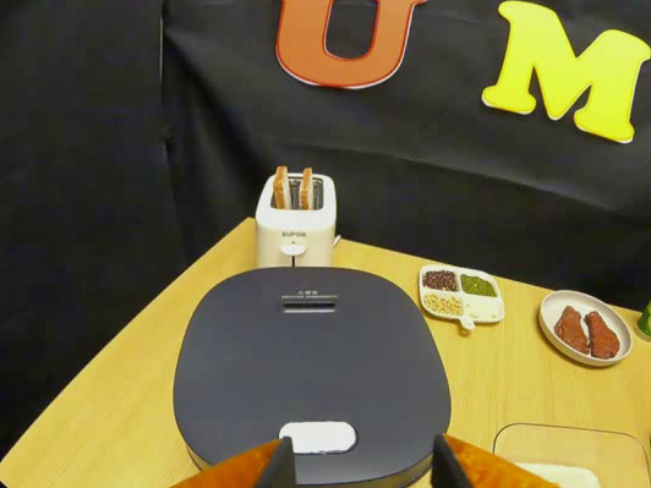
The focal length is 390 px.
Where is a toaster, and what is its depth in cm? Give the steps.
Pixel: (295, 224)
Endpoints: (255, 217), (335, 215)
Size in pixels = sqrt((335 - 255)**2 + (217 - 215)**2) = 80 px
True size ~ 11.3 cm
Distance = focal length * true size / size in pixels = 390 * 11.3 / 80 = 55.1 cm
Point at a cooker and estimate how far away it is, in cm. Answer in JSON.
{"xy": [312, 377], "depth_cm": 25.6}
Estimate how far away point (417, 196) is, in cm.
79.7
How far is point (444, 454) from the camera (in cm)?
12.3
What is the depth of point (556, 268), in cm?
82.9
